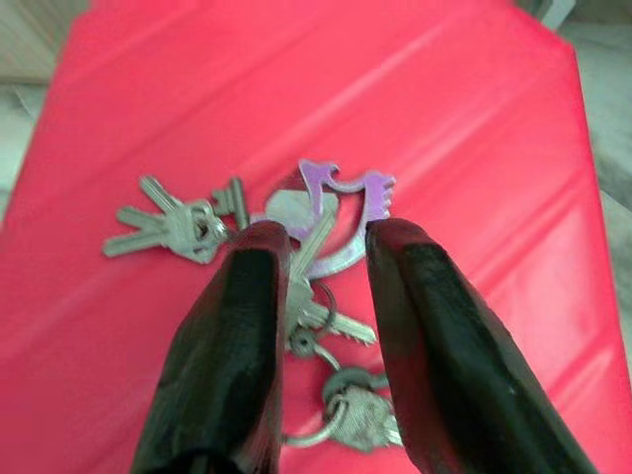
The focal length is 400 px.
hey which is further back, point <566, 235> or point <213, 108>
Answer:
Point <213, 108>.
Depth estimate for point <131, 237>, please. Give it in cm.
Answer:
Around 15.1 cm.
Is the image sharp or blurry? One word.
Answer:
Blurry
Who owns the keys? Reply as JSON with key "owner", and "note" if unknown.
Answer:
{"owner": null, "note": "The photo can't show who owns the keys."}
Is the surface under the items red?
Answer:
Yes, the surface is red.
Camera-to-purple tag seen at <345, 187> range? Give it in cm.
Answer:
Around 15.8 cm.
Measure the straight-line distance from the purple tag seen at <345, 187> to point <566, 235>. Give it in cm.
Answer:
Around 8.6 cm.
